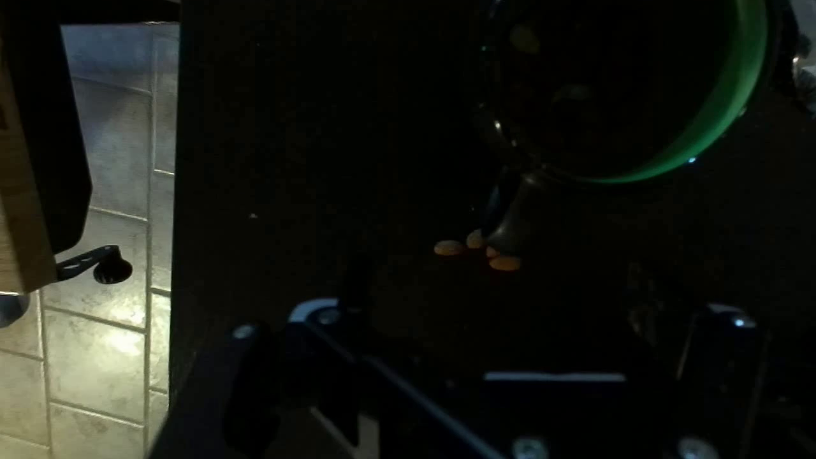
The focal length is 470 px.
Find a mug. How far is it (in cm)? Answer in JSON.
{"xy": [625, 89], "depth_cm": 23.9}
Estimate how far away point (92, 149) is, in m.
1.141
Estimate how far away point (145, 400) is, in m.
1.364
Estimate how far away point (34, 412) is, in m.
1.444
